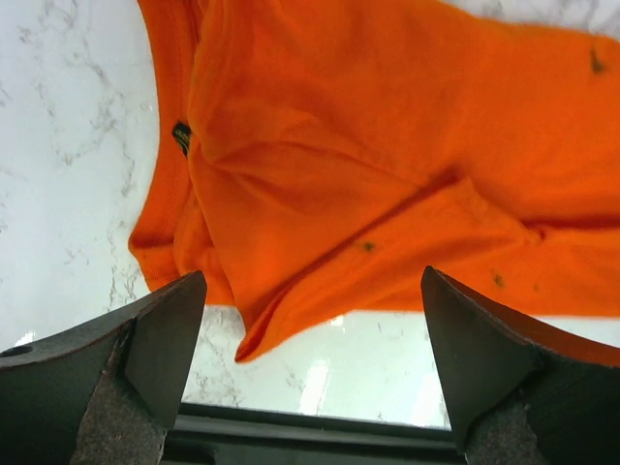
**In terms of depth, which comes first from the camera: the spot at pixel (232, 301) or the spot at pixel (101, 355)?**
the spot at pixel (101, 355)

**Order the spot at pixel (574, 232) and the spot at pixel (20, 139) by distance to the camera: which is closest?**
the spot at pixel (20, 139)

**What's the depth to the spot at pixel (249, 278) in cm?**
21.6 centimeters

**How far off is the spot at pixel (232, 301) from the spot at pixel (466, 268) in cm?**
14.5 centimeters

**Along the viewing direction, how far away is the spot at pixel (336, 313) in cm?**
23.1 centimeters

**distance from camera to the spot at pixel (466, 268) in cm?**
23.6 centimeters

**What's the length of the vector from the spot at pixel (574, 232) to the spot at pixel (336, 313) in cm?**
15.2 centimeters

